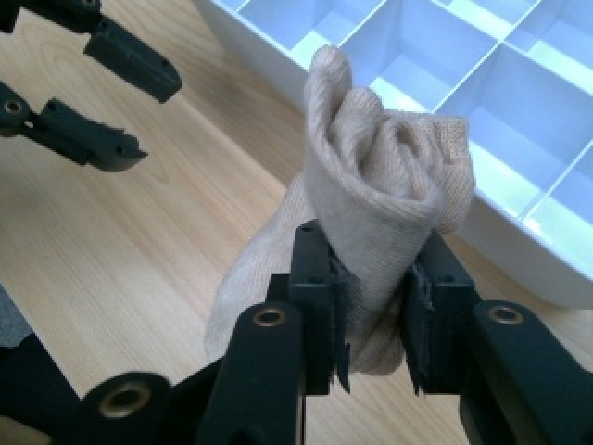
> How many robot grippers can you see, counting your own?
Two
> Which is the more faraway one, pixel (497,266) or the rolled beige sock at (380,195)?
Pixel (497,266).
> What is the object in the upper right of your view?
A white box divided into compartments
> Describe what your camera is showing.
My black gripper is holding a bundled beige sock above a light wooden table, with a white compartmented box at the upper right and another black gripper at the upper left.
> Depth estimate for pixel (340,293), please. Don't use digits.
Eighty-two millimetres.
